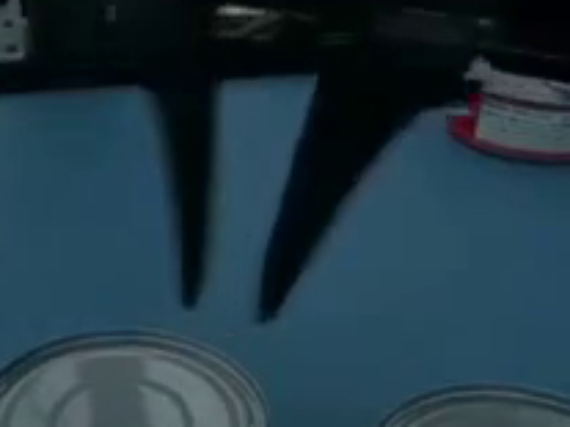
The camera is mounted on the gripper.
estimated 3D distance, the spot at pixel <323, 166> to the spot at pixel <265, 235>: 17.8 cm.
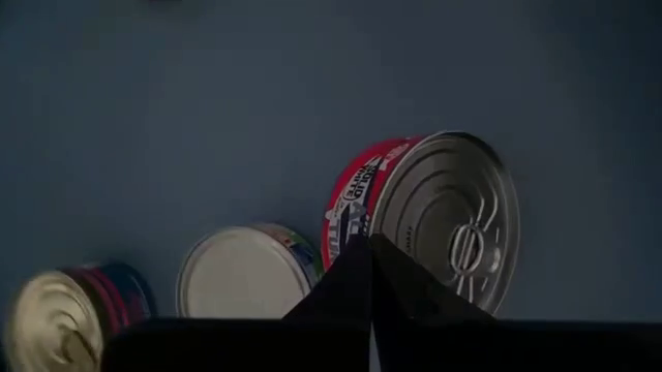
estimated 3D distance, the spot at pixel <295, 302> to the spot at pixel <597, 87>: 17.9 cm.
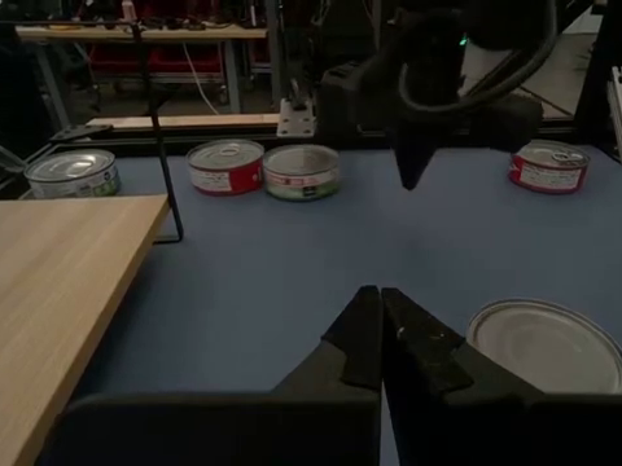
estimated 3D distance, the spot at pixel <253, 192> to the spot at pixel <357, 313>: 39.4 cm.
